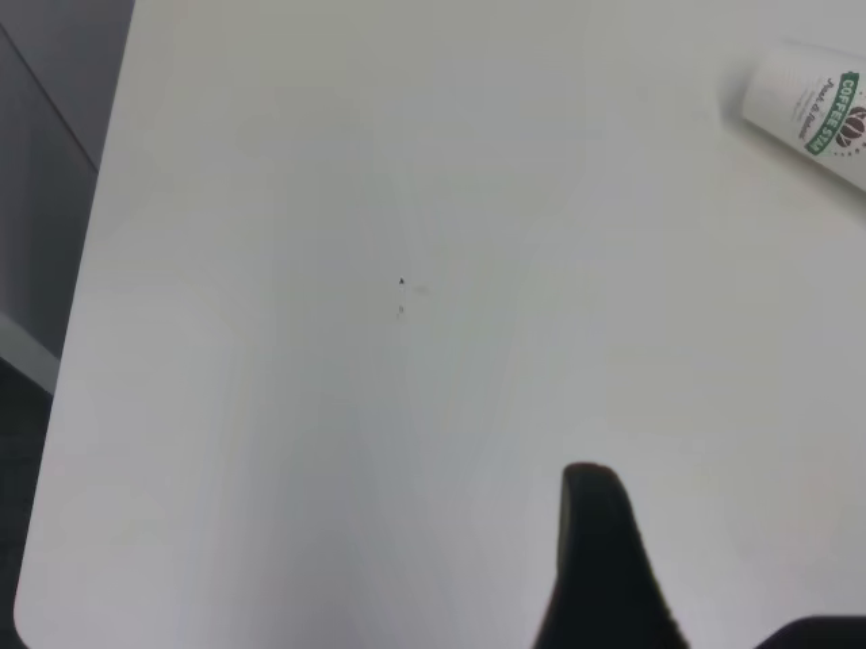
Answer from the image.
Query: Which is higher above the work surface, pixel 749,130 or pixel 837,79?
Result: Pixel 837,79.
